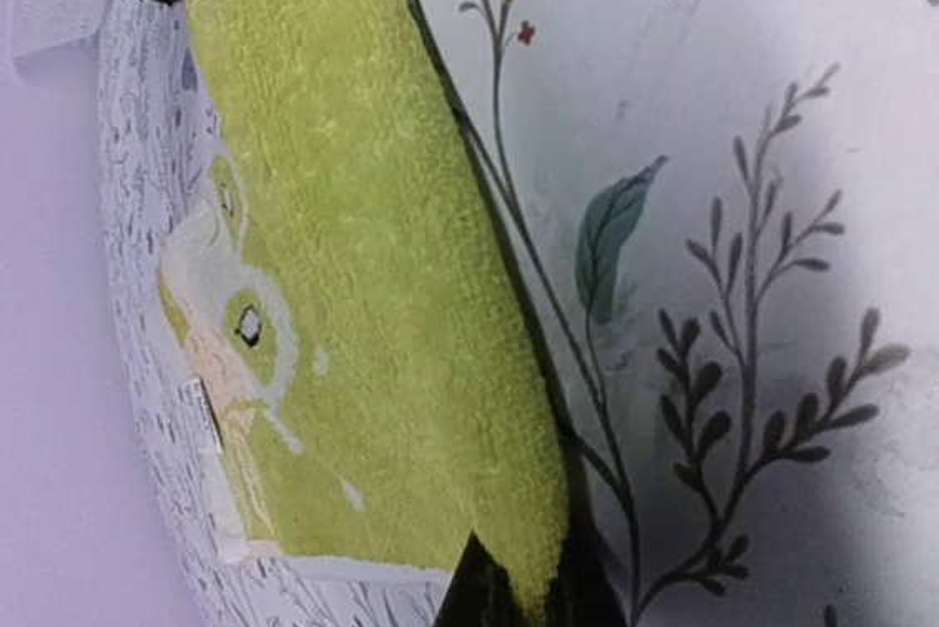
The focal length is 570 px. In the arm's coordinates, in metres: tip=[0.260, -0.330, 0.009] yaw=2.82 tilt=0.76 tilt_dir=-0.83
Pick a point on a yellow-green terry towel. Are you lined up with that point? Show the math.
Yellow-green terry towel: pixel (341, 308)
Where the gripper would land if it went straight down: (550, 525)
Offset right in the picture ≈ -0.023 m
Offset up in the picture ≈ 0.043 m
Picture right, in the arm's axes = (cos(yaw), sin(yaw)) = (cos(2.82), sin(2.82)) = (-0.949, 0.316)
Picture up, in the arm's axes = (-sin(yaw), cos(yaw)) = (-0.316, -0.949)
Move = offset right · picture right + offset up · picture up = -0.023 · (-0.949, 0.316) + 0.043 · (-0.316, -0.949) = (0.008, -0.048) m
New position = tip + move = (0.260, -0.330) + (0.008, -0.048) = (0.268, -0.378) m
Length of the move = √(0.008² + (-0.048)²) = 0.049 m
Lined up (within 0.02 m)? 0.049 ≥ 0.02, so no
